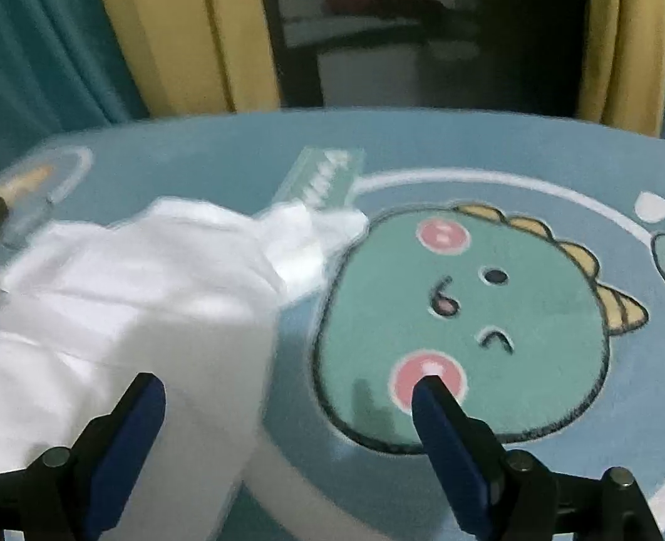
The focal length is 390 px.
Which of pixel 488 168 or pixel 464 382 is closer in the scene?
pixel 464 382

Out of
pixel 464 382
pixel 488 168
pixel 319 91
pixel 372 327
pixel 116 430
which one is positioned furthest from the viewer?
pixel 319 91

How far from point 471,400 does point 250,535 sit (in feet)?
0.374

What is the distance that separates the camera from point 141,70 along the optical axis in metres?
0.513

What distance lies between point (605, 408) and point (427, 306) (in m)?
0.115

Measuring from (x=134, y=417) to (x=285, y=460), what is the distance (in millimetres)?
86

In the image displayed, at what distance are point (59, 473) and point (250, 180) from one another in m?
0.308

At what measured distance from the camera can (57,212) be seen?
1.134ft

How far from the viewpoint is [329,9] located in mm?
665

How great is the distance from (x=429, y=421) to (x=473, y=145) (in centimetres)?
32.1

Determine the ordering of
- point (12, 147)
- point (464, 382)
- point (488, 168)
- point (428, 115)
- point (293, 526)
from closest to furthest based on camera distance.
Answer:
point (293, 526), point (464, 382), point (488, 168), point (428, 115), point (12, 147)

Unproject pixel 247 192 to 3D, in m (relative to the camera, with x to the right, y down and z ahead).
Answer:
(-0.074, -0.068, 0.324)

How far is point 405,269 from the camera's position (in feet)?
0.767

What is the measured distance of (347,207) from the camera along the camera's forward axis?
11.41 inches

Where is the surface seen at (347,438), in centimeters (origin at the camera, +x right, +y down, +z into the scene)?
(0.8, 7.3, 15.7)

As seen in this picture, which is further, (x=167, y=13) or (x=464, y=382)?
(x=167, y=13)

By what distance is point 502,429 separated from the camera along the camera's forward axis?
0.491 ft

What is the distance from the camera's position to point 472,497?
0.069 meters

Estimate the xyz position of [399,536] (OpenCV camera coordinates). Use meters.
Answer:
(0.029, 0.103, 0.122)

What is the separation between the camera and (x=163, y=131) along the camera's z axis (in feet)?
1.570

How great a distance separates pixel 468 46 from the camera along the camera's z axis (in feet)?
2.731

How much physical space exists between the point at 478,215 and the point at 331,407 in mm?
179

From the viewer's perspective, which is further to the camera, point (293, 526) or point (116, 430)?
point (293, 526)
